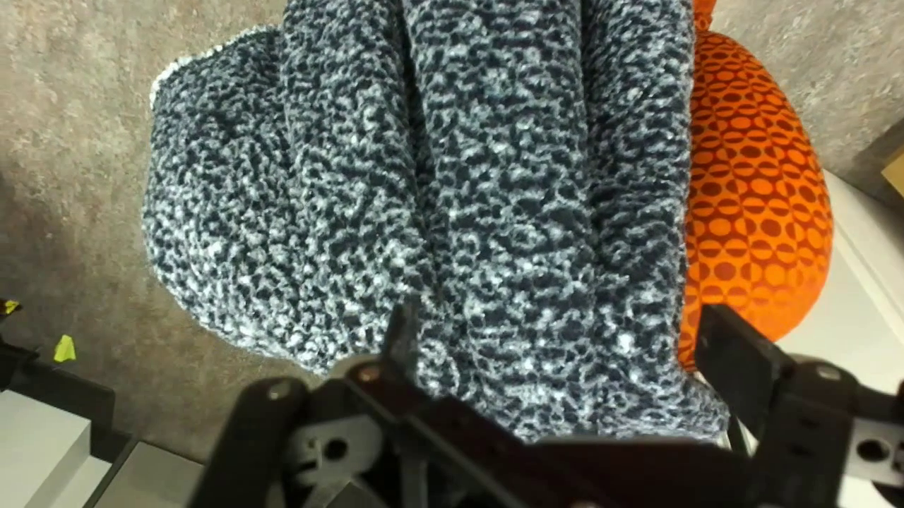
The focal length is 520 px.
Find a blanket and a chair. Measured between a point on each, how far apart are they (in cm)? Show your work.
Blanket: at (465, 197), depth ≈ 28.5 cm
Chair: at (758, 205), depth ≈ 31.6 cm
Difference in the image plane ≈ 17.9 cm
Depth difference = 31.6 − 28.5 = 3.1 cm
Distance = √(difference in the image plane² + depth difference²) = √(17.9² + 3.1²) = 18.2 cm
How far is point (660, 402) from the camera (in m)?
0.275
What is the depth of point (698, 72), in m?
0.378
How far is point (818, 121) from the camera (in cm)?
113.8
